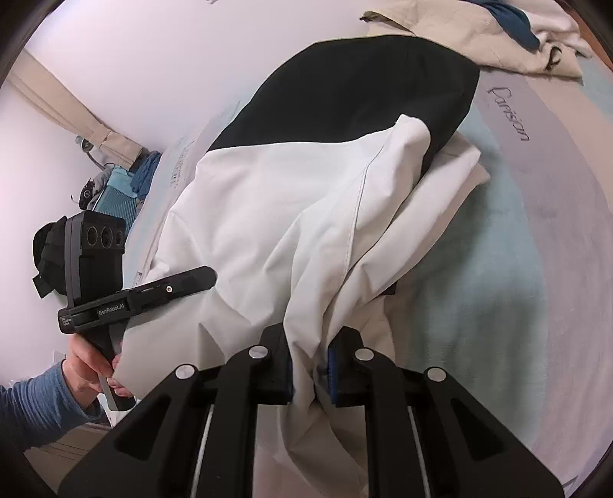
In the real scene, pixel [130, 183] and pixel [175, 286] are separated by 135 centimetres, point to point.
The nearer to the camera, of pixel [130, 183] and pixel [496, 325], is pixel [496, 325].
Pixel [175, 286] sits 16 centimetres from the camera.
Measured from the camera, pixel [474, 231] is 21 centimetres away.
Pixel [210, 131] lies at roughly 76 centimetres from the camera.
